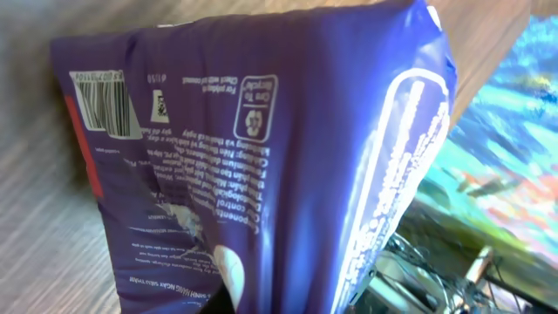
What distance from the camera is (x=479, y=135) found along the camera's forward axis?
1259 mm

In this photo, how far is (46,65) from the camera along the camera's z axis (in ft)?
0.383

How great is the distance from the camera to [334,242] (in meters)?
0.069

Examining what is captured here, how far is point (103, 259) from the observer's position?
16.0 cm

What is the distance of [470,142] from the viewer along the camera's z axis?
1336 mm

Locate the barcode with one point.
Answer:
[109, 104]

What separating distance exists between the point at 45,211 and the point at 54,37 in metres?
0.080

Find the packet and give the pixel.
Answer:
[288, 175]

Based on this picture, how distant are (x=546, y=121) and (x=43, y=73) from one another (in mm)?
1334

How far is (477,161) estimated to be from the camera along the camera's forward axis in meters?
1.397

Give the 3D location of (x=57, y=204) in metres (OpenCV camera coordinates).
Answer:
(-0.107, 0.024, 0.137)

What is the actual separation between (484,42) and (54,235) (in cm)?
55.9

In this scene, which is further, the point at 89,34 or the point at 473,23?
the point at 473,23

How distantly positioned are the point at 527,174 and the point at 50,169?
1.625 metres

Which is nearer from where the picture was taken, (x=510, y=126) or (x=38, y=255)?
(x=38, y=255)

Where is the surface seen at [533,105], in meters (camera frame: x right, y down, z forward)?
(0.871, -0.172, 0.950)

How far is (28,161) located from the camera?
0.407 ft

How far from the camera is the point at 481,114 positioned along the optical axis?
3.813 ft

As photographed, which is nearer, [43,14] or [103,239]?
[43,14]
